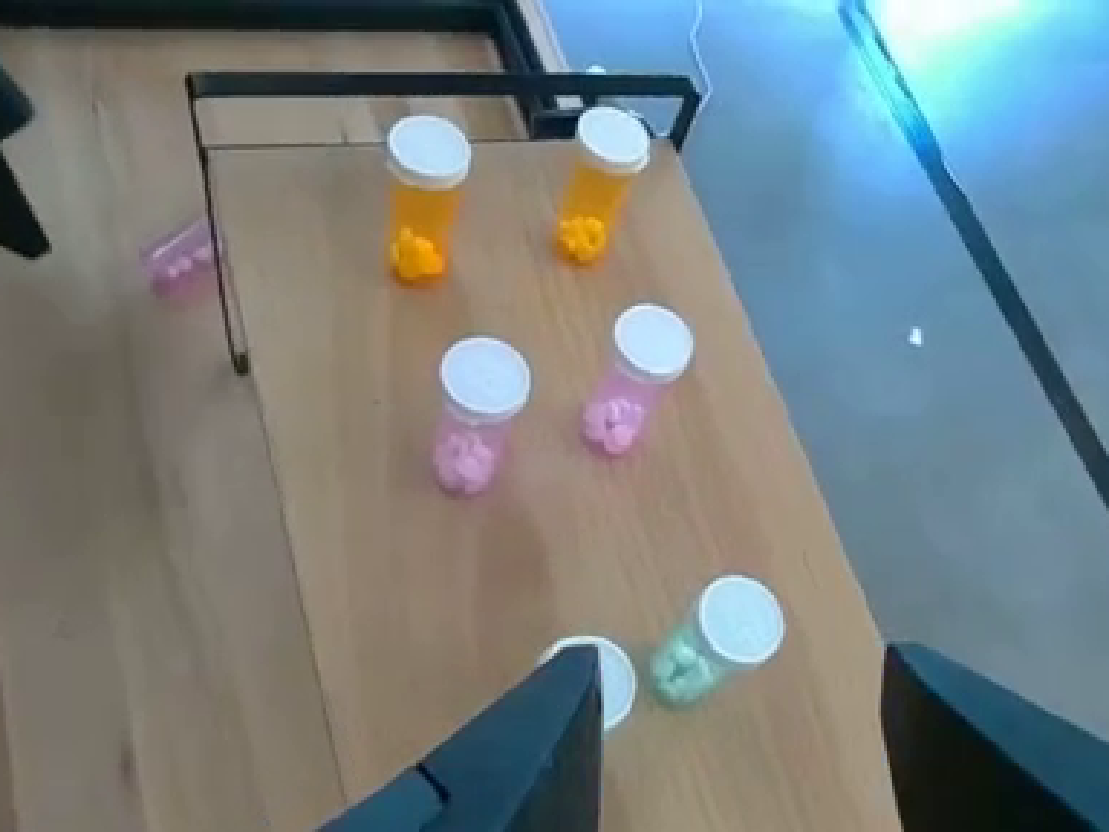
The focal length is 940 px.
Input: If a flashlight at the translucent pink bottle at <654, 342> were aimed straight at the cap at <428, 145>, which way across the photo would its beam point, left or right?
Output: Left.
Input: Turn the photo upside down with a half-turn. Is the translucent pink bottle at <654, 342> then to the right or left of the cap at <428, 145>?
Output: Left.
